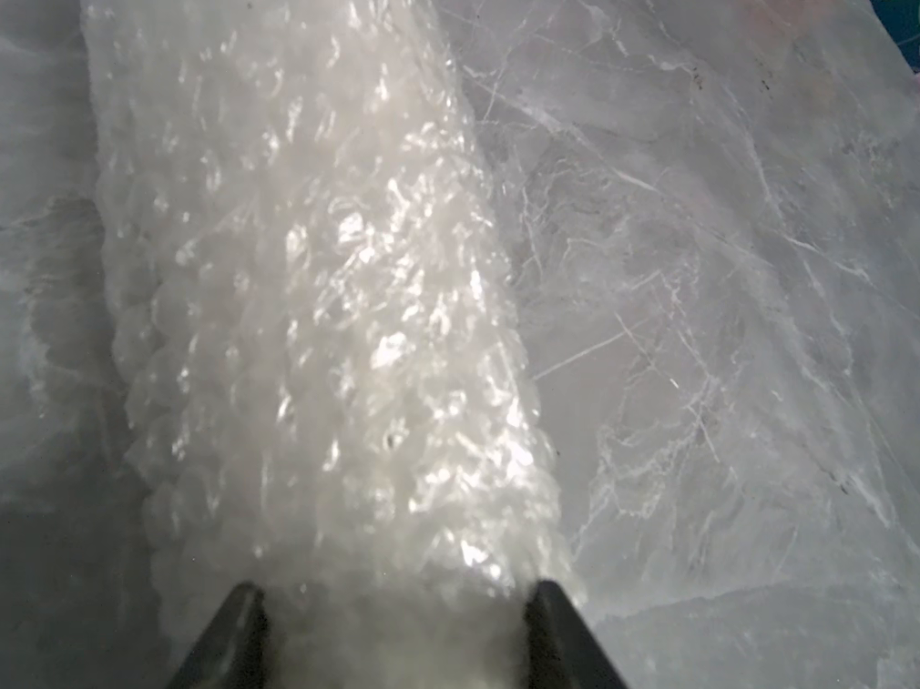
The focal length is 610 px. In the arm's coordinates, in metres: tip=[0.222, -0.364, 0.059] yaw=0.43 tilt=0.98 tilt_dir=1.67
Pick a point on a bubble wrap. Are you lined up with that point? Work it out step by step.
Bubble wrap: at (321, 352)
Where the gripper would land if it went straight down: (409, 611)
Error right in the picture ≈ -0.019 m
Error up in the picture ≈ 0.034 m
Picture right, in the arm's axes = (cos(yaw), sin(yaw)) = (cos(0.43), sin(0.43)) = (0.909, 0.417)
Picture up, in the arm's axes = (-sin(yaw), cos(yaw)) = (-0.417, 0.909)
Move = error right · picture right + error up · picture up = -0.019 · (0.909, 0.417) + 0.034 · (-0.417, 0.909) = (-0.031, 0.023) m
New position = tip + move = (0.222, -0.364) + (-0.031, 0.023) = (0.191, -0.341) m
Distance to move = √((-0.031)² + 0.023²) = 0.039 m
Lined up (within 0.02 m)? 0.039 ≥ 0.02, so no
